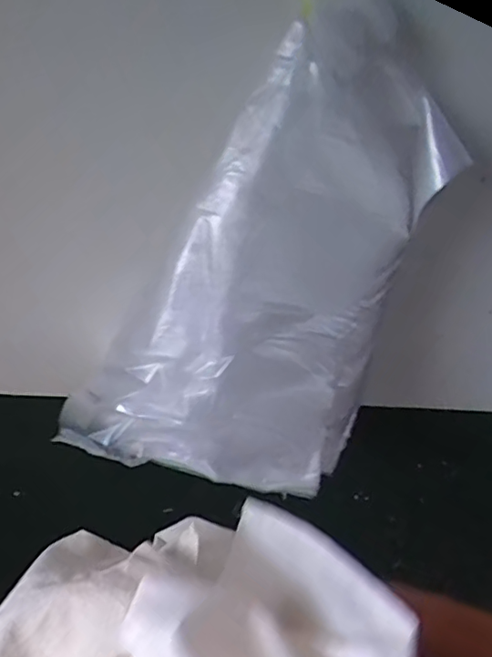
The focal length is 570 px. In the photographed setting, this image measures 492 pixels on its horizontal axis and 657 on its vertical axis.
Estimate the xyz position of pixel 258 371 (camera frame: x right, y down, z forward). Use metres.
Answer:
(0.011, 0.039, 0.518)

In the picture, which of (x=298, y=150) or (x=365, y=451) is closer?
(x=298, y=150)

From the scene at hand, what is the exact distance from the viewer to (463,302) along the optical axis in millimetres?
676

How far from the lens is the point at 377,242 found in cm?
52.8

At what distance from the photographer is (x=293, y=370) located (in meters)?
0.536

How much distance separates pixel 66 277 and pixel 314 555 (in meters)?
0.519

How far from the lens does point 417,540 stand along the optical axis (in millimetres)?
913

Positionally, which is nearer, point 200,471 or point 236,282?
point 236,282

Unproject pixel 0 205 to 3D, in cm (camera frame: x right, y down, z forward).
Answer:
(-32.0, -16.0, 74.7)

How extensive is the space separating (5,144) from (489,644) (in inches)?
28.16

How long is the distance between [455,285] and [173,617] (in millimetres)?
480

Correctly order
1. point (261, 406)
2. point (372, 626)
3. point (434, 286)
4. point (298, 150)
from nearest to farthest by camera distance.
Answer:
point (372, 626)
point (298, 150)
point (261, 406)
point (434, 286)

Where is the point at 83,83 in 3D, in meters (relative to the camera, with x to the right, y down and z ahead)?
(-0.179, -0.269, 0.635)

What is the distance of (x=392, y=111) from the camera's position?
1.714 ft

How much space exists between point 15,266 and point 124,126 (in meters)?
0.264

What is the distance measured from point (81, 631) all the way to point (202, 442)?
19.8cm

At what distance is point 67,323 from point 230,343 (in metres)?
0.349

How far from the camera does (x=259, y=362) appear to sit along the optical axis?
516mm

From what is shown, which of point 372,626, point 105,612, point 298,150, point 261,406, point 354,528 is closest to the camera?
point 372,626

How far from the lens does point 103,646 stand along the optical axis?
371 millimetres

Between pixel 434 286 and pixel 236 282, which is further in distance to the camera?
pixel 434 286

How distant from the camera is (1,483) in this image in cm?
79.7

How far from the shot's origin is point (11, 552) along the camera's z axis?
0.810m
